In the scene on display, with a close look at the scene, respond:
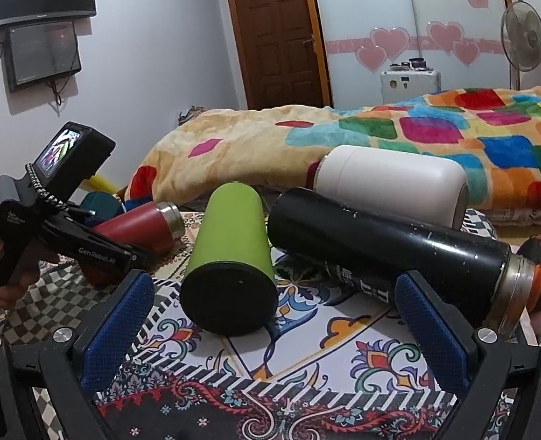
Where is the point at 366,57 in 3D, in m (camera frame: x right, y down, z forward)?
(0.690, -1.143, 1.739)

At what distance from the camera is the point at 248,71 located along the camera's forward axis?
264.4 centimetres

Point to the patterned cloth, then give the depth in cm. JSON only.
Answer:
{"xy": [282, 356], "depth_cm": 17.4}

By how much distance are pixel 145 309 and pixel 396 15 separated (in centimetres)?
220.0

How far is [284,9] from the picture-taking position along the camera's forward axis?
85.84 inches

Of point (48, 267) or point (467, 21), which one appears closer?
point (48, 267)

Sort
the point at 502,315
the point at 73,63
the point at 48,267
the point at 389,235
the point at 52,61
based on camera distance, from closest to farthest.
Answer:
the point at 502,315, the point at 389,235, the point at 48,267, the point at 52,61, the point at 73,63

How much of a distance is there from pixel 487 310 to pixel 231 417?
153 millimetres

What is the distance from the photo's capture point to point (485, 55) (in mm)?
1368

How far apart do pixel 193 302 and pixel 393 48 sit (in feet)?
6.952

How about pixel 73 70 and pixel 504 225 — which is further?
pixel 73 70

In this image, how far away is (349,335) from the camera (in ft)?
0.596

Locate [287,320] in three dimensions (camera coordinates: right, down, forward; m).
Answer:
(0.012, 0.074, 0.203)

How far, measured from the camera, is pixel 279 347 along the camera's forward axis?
18.2 centimetres

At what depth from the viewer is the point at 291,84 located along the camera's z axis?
8.450 ft

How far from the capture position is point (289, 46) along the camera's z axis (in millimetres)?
2376

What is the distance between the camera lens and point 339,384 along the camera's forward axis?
5.87 inches

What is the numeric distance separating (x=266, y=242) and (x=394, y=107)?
76.7cm
